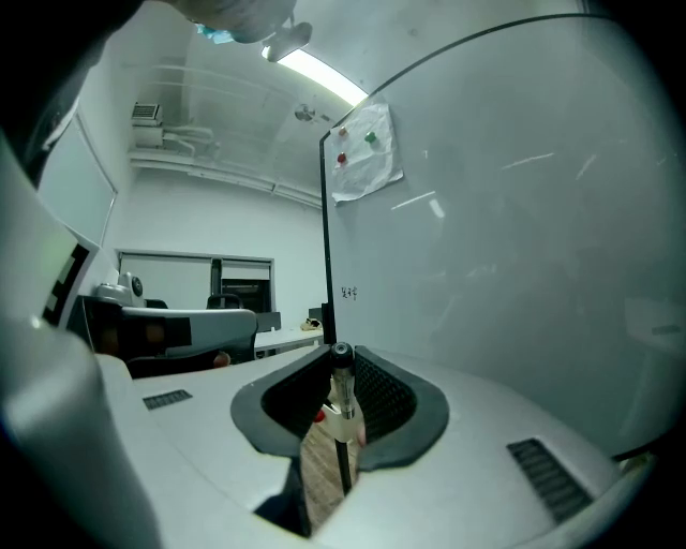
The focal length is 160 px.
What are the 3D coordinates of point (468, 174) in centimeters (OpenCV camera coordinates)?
(19.0, -14.7, 18.9)

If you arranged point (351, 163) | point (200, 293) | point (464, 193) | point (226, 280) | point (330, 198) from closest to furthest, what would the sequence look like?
point (464, 193) → point (351, 163) → point (330, 198) → point (200, 293) → point (226, 280)

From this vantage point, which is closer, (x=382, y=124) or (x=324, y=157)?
(x=382, y=124)

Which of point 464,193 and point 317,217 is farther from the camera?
point 317,217

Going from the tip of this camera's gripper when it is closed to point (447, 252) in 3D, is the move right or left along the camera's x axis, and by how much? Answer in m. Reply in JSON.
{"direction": "right", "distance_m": 0.163}

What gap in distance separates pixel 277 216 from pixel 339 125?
2.31 metres

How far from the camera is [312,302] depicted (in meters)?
2.58

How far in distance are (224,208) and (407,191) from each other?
2.59 metres

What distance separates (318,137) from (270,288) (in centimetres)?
243.7

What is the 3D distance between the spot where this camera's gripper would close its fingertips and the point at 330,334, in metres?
0.32

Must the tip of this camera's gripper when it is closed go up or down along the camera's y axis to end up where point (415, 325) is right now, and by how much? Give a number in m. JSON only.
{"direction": "down", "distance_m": 0.040}

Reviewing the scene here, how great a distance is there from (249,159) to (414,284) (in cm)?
288.2

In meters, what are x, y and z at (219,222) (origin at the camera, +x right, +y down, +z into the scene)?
(-1.746, -0.667, 1.879)

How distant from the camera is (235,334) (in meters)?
0.10

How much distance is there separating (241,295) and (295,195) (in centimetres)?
174.2

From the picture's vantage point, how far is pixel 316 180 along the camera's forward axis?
2.91 meters

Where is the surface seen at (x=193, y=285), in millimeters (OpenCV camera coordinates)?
(-1931, 199, 1621)

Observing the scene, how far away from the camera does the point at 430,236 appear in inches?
9.42

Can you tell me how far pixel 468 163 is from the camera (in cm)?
18.6

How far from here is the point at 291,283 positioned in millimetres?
2442

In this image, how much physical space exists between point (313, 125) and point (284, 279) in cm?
232.9

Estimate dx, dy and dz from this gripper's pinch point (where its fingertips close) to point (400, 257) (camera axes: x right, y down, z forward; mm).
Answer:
(106, -75, 171)

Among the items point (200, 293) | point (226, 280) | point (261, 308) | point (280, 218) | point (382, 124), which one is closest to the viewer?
point (382, 124)

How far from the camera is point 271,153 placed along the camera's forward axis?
2.12 metres

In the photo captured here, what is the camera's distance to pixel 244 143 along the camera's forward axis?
178.1 centimetres

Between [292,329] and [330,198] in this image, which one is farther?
[292,329]

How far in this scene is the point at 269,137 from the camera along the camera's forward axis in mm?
1857
